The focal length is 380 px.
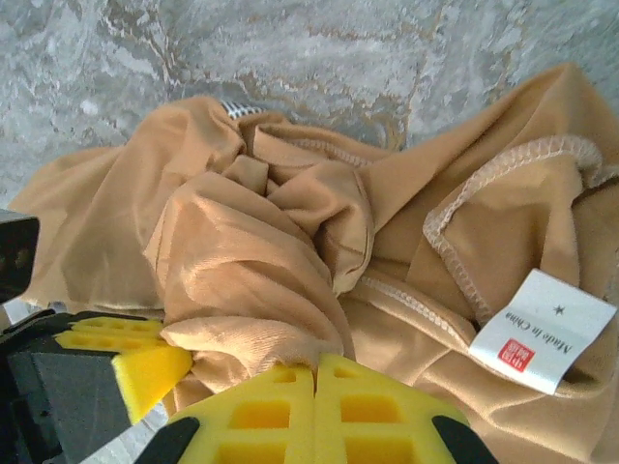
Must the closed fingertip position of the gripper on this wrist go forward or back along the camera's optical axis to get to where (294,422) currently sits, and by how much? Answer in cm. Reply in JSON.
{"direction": "back", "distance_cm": 3.1}

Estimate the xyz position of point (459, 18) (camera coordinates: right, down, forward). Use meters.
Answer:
(0.067, -0.096, 0.168)

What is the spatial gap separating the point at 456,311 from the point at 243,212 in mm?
92

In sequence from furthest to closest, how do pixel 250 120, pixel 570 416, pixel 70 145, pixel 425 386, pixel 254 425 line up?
1. pixel 70 145
2. pixel 250 120
3. pixel 425 386
4. pixel 570 416
5. pixel 254 425

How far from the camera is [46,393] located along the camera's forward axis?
0.167 metres

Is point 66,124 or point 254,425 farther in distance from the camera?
point 66,124

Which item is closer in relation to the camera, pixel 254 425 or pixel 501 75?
pixel 254 425

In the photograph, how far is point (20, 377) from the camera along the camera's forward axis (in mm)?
165

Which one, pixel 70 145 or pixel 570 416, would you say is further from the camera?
pixel 70 145

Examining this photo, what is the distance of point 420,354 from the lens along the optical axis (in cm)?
15.1

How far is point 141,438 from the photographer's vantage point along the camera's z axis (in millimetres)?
282

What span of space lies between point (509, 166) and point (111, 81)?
32.6 cm

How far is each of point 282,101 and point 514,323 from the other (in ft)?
0.548

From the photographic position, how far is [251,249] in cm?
13.4

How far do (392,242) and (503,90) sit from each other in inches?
3.11

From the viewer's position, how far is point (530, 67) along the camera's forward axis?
15.2cm

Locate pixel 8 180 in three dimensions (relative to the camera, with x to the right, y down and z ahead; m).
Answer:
(-0.351, -0.061, 0.434)

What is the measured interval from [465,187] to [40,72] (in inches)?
18.05

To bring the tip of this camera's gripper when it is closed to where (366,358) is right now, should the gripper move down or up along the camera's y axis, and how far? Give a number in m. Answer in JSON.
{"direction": "down", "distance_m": 0.020}

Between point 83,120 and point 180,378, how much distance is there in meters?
0.278

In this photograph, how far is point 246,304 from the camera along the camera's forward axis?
13.1 centimetres

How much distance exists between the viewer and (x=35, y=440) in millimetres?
171

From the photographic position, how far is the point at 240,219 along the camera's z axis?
5.61 inches

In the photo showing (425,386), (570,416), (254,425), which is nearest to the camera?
(254,425)

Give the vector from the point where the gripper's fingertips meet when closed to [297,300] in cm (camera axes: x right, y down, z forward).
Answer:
(-0.5, -1.4, 2.5)

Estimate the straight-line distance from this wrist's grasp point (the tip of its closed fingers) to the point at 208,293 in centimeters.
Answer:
6.6

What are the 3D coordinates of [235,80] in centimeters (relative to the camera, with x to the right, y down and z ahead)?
(-4.8, -9.8, 24.2)
